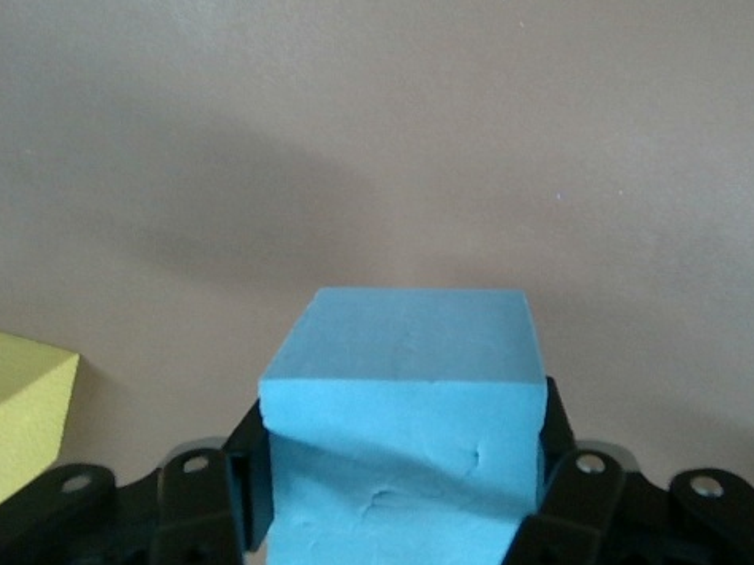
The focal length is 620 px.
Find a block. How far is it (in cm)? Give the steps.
Pixel: (404, 395)
Edge pixels: (268, 428), (540, 428)
Size in the image = 540 - 268 = 272 px
Real size ≈ 5.7 cm
Distance = focal length * real size / size in the image = 620 * 5.7 / 272 = 13.0 cm
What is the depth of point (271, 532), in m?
0.132
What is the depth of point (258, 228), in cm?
30.0
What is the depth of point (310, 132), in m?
0.293
